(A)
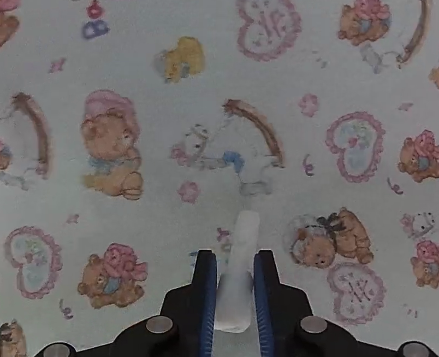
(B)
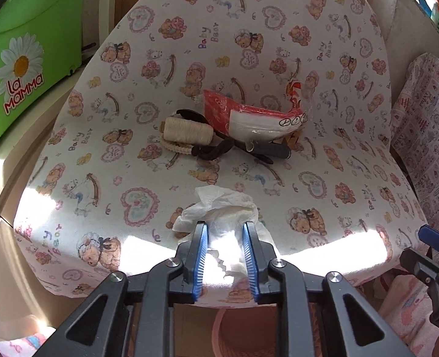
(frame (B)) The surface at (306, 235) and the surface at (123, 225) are 14.6 cm apart.
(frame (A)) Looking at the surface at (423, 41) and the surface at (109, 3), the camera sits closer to the surface at (109, 3).
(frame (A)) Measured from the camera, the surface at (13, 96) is 10.7 cm away.
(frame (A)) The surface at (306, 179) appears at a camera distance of 15.5 cm.
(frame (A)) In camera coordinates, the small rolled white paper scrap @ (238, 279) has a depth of 13.0 cm.
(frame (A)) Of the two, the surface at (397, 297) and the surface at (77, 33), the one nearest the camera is the surface at (77, 33).
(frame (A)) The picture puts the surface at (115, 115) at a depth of 12.5 cm.
